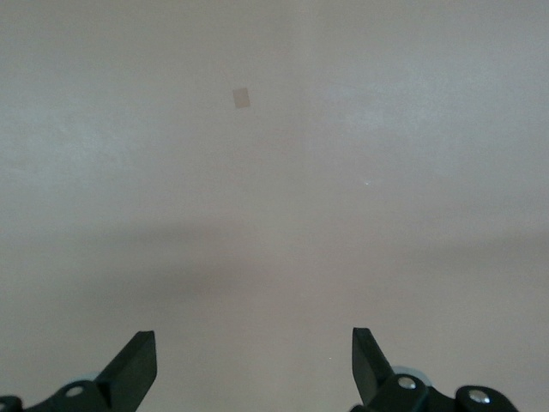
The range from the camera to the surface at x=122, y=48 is 518 mm.
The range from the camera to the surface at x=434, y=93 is 524 mm.
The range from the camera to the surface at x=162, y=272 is 572 mm.
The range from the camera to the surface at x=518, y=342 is 580 mm.
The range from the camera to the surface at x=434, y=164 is 540 mm.
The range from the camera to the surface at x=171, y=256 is 567 mm.
